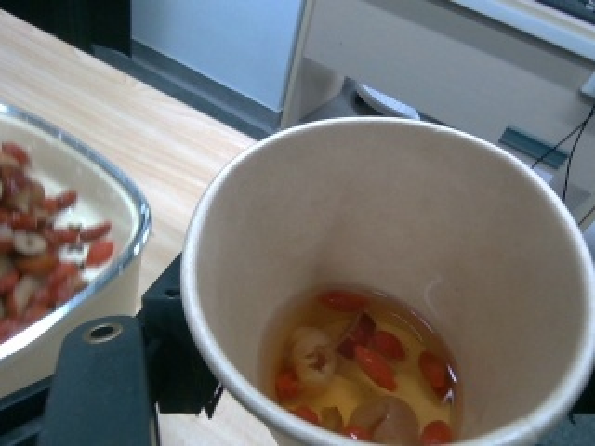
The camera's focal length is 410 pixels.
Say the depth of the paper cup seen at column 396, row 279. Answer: Approximately 13.1 cm.
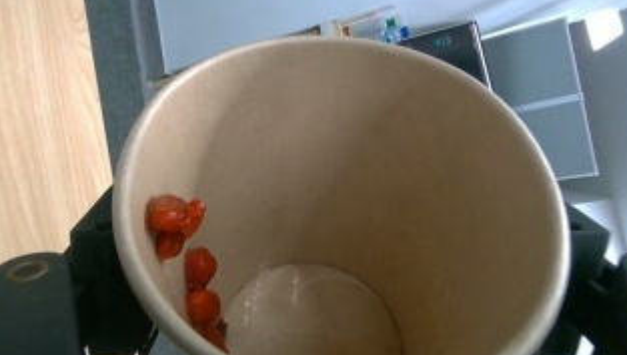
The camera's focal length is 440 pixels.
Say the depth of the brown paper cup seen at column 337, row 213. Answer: Approximately 14.0 cm.
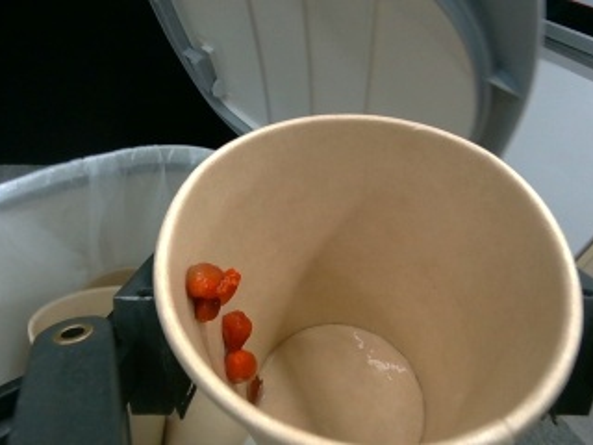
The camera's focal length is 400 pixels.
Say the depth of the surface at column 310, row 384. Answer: Approximately 14.1 cm.
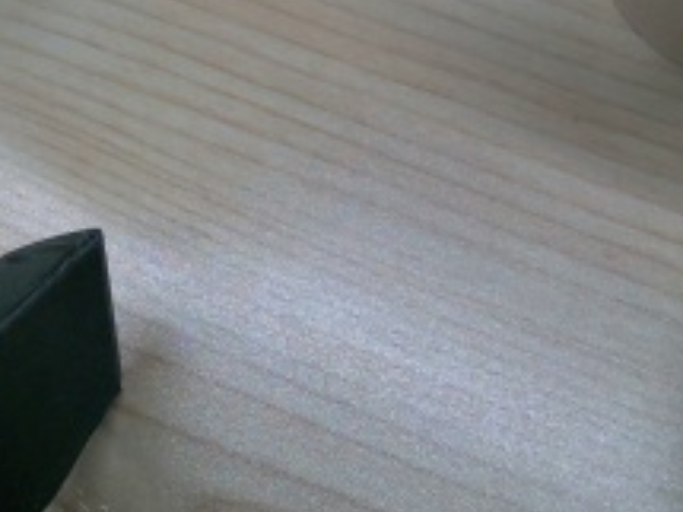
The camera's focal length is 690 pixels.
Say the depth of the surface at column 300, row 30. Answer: Approximately 12.5 cm.
